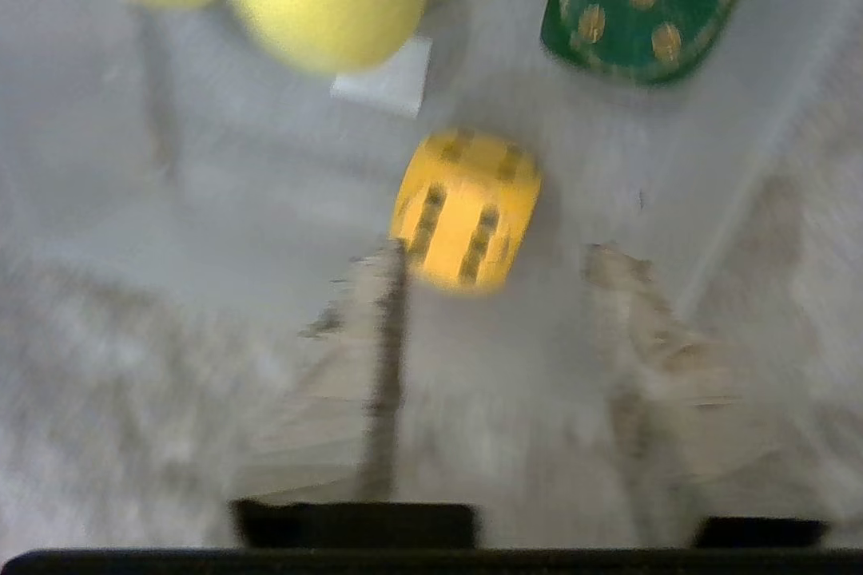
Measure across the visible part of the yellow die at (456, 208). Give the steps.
Physical size ≈ 5.3 cm
Endpoints: (400, 188), (526, 233)
Apparent size = √((526 − 400)² + (233 − 188)²) = 134 px
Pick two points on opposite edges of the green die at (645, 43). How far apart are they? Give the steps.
Physical size ≈ 5.3 cm
Endpoints: (542, 43), (715, 43)
Apparent size = 715 − 542 = 173 px
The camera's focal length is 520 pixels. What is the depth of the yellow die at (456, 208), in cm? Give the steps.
Depth = focal length × physical size / apparent size = 520 × 5.3 / 134 = 20.6 cm
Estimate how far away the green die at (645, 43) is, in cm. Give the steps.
Depth = focal length × physical size / apparent size = 520 × 5.3 / 173 = 15.9 cm
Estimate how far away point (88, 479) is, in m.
0.49
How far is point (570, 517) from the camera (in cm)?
34.9
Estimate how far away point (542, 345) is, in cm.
28.4
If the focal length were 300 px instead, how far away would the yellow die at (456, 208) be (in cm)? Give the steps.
Depth = focal length × physical size / apparent size = 300 × 5.3 / 134 = 11.9 cm
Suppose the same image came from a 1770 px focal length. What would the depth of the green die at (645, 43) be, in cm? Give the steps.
Depth = focal length × physical size / apparent size = 1770 × 5.3 / 173 = 54.2 cm
